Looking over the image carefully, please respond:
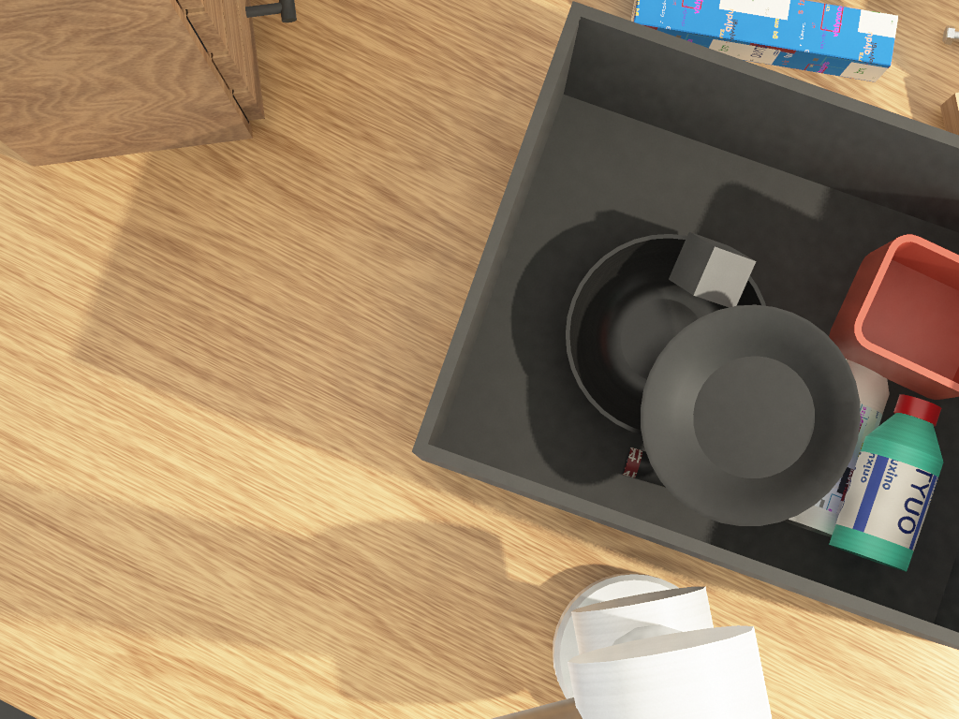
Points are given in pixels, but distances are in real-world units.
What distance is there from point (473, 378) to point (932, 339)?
13.05 inches

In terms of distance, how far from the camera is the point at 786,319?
4.010ft

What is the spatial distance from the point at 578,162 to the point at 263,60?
24.8cm

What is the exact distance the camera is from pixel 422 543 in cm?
132.7

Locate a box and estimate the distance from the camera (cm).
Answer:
(781, 33), 130.5 cm

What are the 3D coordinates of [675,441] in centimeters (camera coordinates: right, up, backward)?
(13.5, -5.6, -124.7)

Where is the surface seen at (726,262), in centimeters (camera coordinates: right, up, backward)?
(17.2, 6.8, -126.0)

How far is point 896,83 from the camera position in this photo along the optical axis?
1355 millimetres

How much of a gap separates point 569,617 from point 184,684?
28.6 centimetres

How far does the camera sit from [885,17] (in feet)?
4.286

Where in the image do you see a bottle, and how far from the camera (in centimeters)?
(892, 486), 123.7 centimeters

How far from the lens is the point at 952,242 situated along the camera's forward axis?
4.406 feet

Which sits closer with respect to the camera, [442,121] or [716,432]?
[716,432]

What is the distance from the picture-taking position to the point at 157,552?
132.6 cm

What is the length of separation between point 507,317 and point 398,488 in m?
0.149

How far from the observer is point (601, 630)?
1.133 metres

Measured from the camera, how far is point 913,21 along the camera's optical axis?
1359mm
